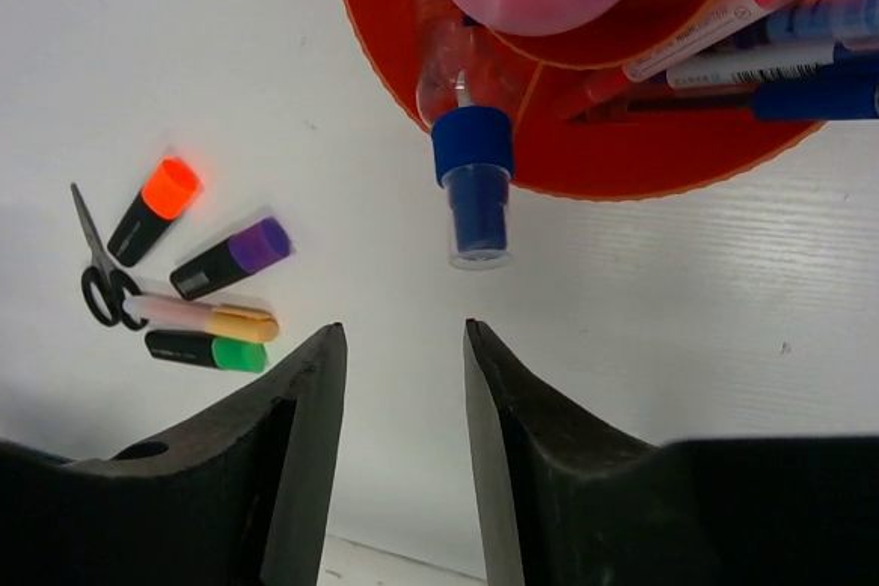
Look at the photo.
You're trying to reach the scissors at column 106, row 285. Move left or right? Left.
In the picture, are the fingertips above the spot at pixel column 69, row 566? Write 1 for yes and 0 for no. 1.
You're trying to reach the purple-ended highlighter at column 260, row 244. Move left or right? Left.
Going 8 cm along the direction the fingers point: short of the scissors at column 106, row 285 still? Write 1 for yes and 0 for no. 1
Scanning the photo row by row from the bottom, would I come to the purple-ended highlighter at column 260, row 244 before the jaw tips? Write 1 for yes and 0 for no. 0.
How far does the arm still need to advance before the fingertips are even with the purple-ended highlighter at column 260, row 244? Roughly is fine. 15 cm.
